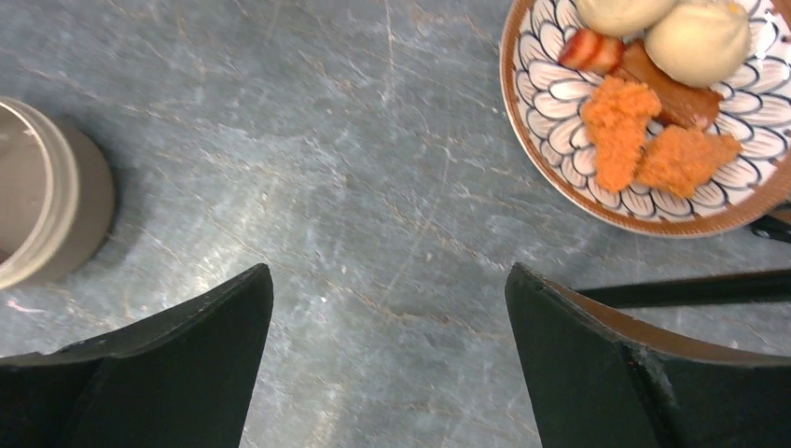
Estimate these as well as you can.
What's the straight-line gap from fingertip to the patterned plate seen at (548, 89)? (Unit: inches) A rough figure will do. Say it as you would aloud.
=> eight inches
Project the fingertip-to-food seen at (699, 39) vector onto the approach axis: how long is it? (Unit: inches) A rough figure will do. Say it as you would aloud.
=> six inches
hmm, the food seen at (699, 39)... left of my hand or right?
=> right
